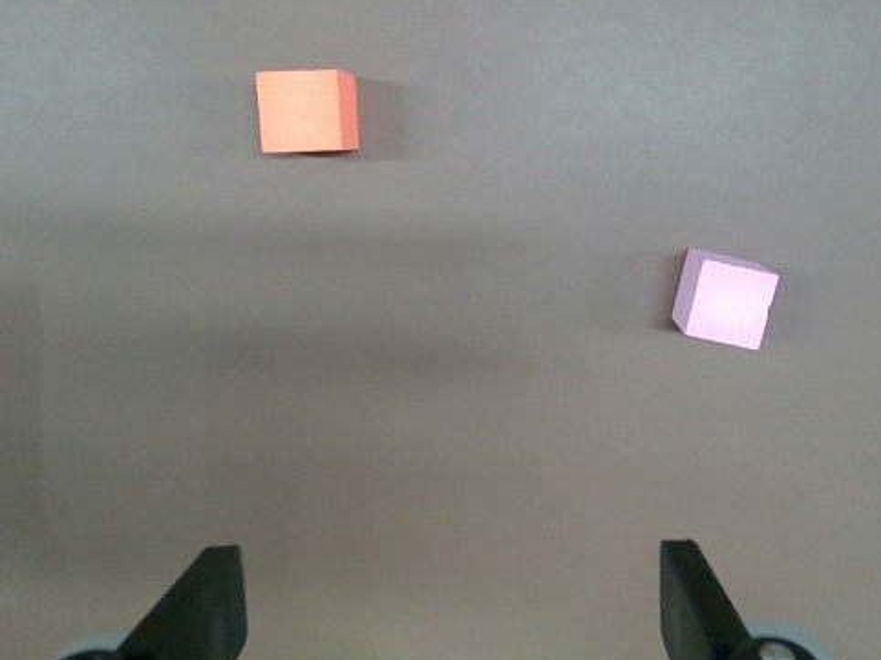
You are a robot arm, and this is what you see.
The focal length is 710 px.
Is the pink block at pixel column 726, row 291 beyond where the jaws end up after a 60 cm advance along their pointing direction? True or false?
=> False.
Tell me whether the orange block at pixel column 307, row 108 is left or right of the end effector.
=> left
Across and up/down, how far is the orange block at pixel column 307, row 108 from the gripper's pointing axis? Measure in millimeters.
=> left 131, up 155
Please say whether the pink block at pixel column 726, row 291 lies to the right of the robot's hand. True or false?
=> True.
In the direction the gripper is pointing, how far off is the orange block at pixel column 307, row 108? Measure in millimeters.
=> 387
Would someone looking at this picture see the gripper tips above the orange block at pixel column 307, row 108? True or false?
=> False.
